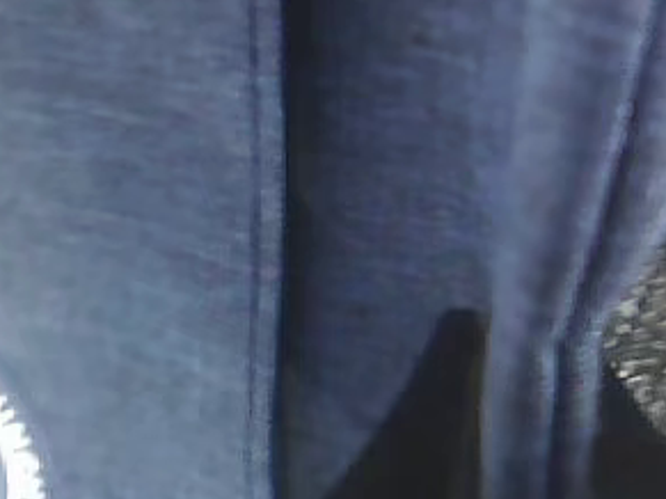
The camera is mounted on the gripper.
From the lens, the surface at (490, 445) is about 0.093 m away.
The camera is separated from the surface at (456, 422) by 0.095 m.
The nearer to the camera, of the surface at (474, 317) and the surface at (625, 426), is the surface at (625, 426).
